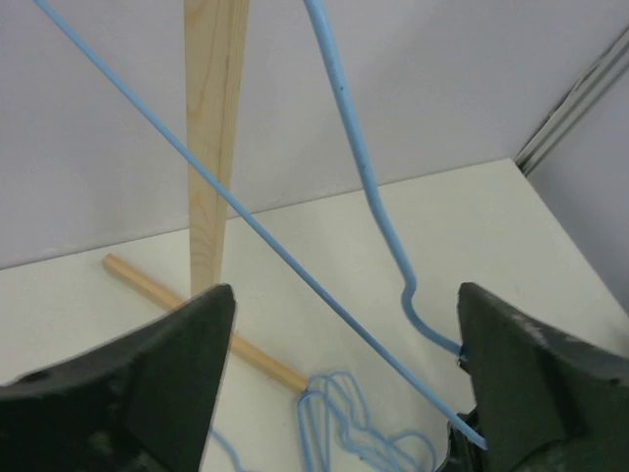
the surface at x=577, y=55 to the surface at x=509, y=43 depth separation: 76 mm
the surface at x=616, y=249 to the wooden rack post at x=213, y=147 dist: 714 mm
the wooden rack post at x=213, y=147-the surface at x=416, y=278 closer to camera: The wooden rack post at x=213, y=147
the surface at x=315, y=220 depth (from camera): 605 mm
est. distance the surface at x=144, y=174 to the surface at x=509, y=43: 454 mm
